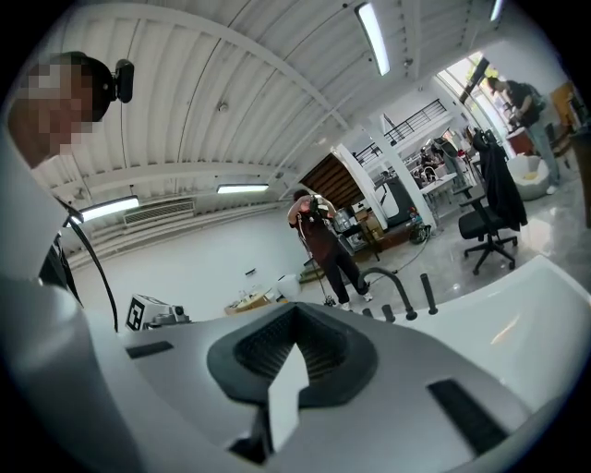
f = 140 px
Prompt: the camera and the surface at (368, 275) more than 3.6 m apart?
Response: No

Prompt: What distance is the surface at (321, 154) from the camera at? (in m) Just the number.
Response: 3.00

Prompt: depth check: the surface at (274, 233) beyond the surface at (185, 170)?
Response: Yes

Prompt: The surface at (240, 163) and the surface at (321, 154): distance? (in m) Just the number.
Response: 1.84

Prompt: Let me check the distance from the surface at (182, 258) to the surface at (185, 170). (in m) Just the number.
Response: 1.80

